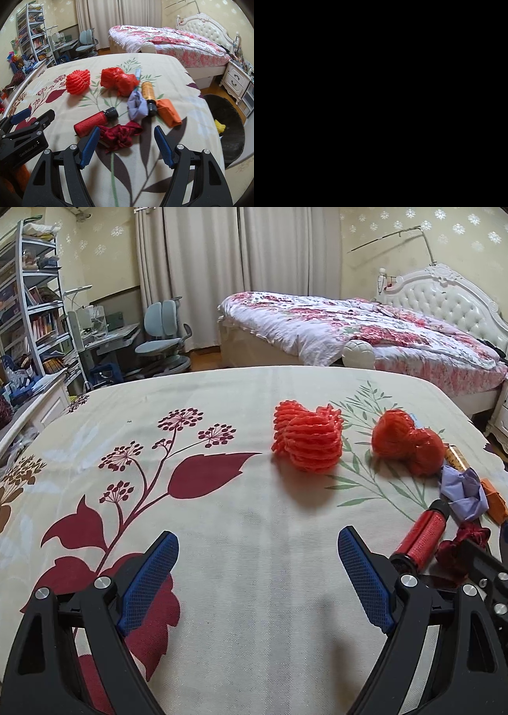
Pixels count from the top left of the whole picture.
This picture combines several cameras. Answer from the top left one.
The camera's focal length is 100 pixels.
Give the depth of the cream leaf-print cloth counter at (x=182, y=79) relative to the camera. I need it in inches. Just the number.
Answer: 9.2
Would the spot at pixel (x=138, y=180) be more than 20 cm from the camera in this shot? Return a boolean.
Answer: false
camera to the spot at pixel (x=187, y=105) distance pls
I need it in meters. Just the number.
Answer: 0.171
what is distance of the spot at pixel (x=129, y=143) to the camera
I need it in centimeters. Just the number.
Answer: 11.6
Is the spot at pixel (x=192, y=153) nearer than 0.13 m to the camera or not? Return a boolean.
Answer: true
